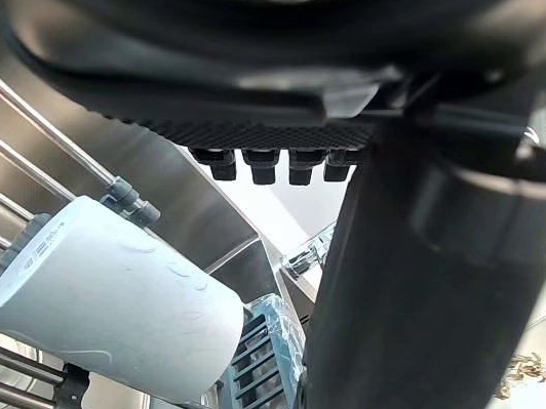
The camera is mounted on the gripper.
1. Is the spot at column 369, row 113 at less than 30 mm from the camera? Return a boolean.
false
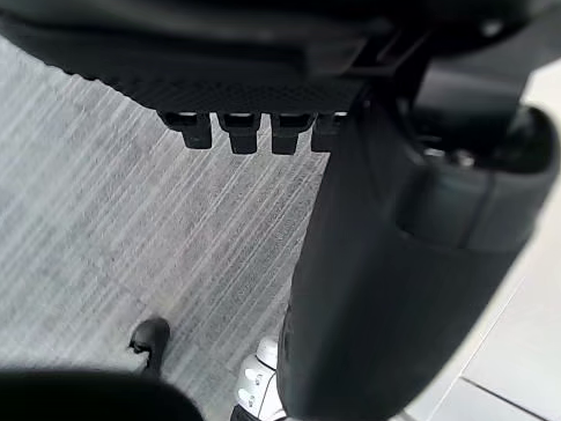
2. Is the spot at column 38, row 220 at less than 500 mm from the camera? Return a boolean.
false
